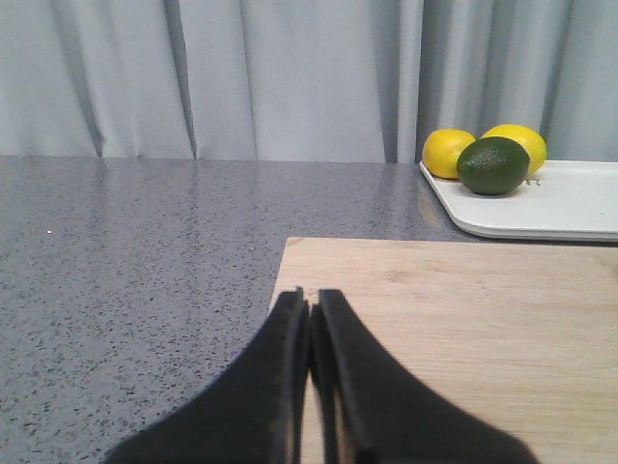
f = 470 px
Query: What's the range from the camera to the point at <95, 135>?
Result: 27.2 inches
Query: Estimate the distance from the camera to the point at <564, 289>.
Result: 12.2 inches
Query: Which is further off, the point at <429, 354> or the point at <297, 89>?
Result: the point at <297, 89>
Query: Need the closer of the point at <483, 272> and the point at <471, 118> to the camera.
Result: the point at <483, 272>
Query: Depth of the point at <503, 232> from the viewer?
Result: 16.4 inches
Query: Tell me how far it is between the point at <503, 232> and the point at <471, 118>.
Result: 13.2 inches
